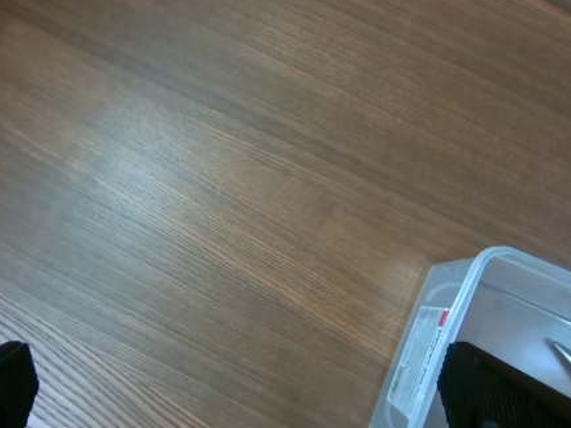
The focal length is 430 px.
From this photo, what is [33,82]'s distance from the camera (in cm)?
38.6

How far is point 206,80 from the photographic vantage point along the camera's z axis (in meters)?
0.40

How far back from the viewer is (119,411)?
1.168 feet

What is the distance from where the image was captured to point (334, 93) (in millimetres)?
414

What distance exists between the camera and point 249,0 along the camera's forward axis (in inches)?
16.49

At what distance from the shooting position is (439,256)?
15.83 inches

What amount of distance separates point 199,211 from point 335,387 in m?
0.20

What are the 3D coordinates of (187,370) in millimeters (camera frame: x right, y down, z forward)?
(-85, 135, 366)

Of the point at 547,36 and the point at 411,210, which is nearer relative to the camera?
the point at 411,210

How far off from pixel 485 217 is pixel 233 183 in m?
0.23

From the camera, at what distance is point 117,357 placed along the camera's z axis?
14.23 inches

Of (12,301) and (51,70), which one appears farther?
(51,70)

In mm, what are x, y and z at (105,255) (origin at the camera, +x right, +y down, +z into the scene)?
(-162, 37, 372)

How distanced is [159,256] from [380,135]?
0.23 m

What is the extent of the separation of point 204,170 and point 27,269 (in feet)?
0.60

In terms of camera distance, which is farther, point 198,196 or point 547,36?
point 547,36

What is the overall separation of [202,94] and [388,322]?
10.57 inches

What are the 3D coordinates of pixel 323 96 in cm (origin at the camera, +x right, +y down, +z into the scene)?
(3.5, -11.2, 41.2)

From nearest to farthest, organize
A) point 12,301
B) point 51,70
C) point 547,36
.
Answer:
1. point 12,301
2. point 51,70
3. point 547,36

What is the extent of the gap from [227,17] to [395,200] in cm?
23.8

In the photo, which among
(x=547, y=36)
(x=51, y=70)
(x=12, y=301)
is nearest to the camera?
(x=12, y=301)

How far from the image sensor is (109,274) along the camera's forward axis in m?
0.37

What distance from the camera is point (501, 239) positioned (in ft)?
1.34
